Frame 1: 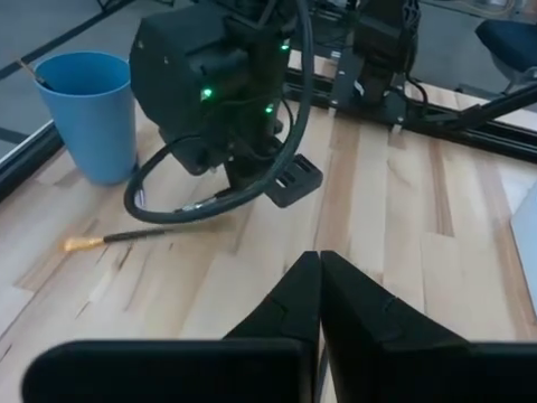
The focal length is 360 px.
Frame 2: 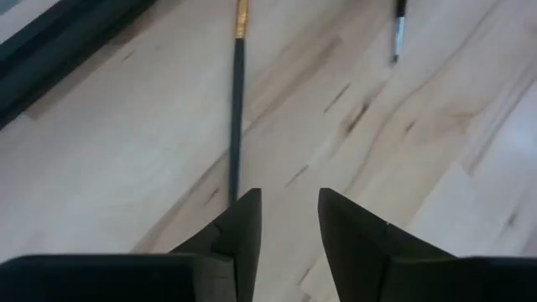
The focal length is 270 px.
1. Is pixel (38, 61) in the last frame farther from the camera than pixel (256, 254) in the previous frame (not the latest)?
nope
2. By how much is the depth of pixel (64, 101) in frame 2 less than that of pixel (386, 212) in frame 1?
11.4 in
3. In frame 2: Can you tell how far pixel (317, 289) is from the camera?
approx. 7.0 in
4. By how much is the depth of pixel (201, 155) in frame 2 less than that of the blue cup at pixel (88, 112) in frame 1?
6.6 in
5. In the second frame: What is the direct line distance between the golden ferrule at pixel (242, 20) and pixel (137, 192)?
approx. 5.0 in
